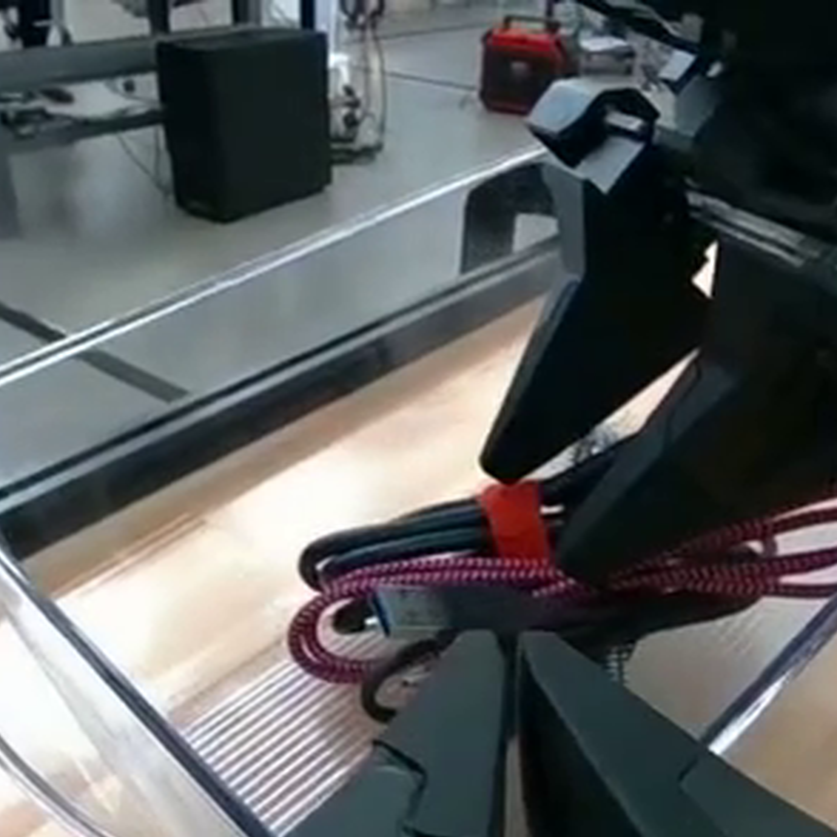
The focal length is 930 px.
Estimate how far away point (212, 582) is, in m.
0.296
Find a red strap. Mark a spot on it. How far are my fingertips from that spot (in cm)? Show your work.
Where the fingertips would meet: pixel (532, 680), depth ≈ 11.0 cm
Red strap: pixel (508, 499), depth ≈ 22.1 cm
Ahead = object depth - fingertip depth = 22.1 - 11.0 = 11.1 cm
Right of the fingertips ≈ 0.4 cm
Down from the fingertips ≈ -2.4 cm
Distance = sqrt(ahead^2 + right^2 + down^2) = sqrt(11.1^2 + 0.4^2 + (-2.4)^2) = 11.4 cm
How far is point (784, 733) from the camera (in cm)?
25.2
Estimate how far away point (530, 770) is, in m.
0.093
